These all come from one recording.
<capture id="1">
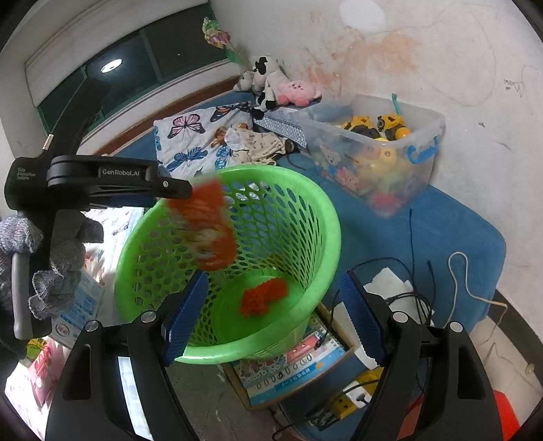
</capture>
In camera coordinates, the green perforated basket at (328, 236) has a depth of 19.2 centimetres.
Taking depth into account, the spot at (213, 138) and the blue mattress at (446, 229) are 113.3 centimetres apart.
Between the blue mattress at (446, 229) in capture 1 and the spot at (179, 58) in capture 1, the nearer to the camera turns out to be the blue mattress at (446, 229) in capture 1.
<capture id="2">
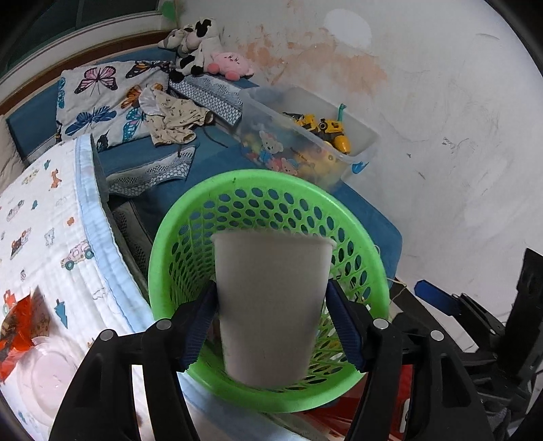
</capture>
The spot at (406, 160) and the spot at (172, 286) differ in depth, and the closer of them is the spot at (172, 286).
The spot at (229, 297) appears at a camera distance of 9.7 centimetres.
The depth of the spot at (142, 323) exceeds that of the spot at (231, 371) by 5.3 centimetres.
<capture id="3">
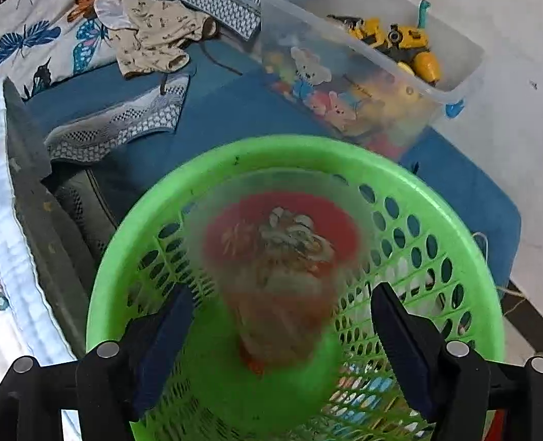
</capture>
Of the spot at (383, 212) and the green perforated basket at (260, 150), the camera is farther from the spot at (383, 212).
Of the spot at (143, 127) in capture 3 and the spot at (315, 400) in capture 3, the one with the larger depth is the spot at (143, 127) in capture 3.
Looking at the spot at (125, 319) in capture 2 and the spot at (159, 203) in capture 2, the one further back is the spot at (159, 203) in capture 2.
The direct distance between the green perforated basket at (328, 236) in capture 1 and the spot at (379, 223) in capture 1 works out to 43.0 centimetres.
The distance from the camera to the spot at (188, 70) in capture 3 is 69.1 centimetres.
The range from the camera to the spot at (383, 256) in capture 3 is 27.5 centimetres.
